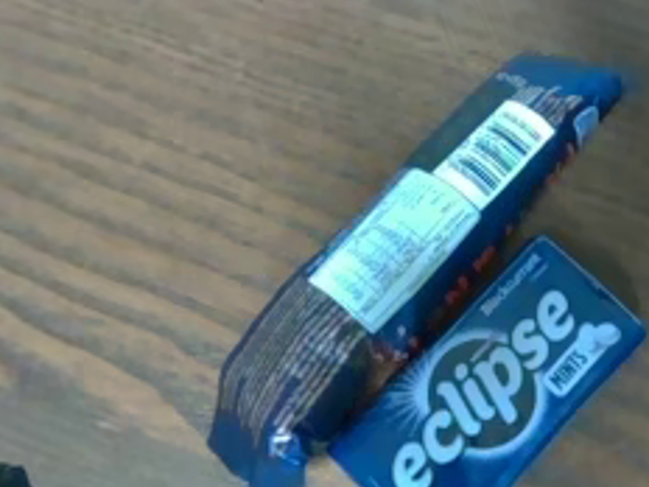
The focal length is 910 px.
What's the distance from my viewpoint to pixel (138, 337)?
Roughly 256 mm
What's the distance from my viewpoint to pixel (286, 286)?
Roughly 235 mm
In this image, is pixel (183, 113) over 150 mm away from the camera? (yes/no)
Yes
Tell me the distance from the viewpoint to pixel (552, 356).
Roughly 219 mm
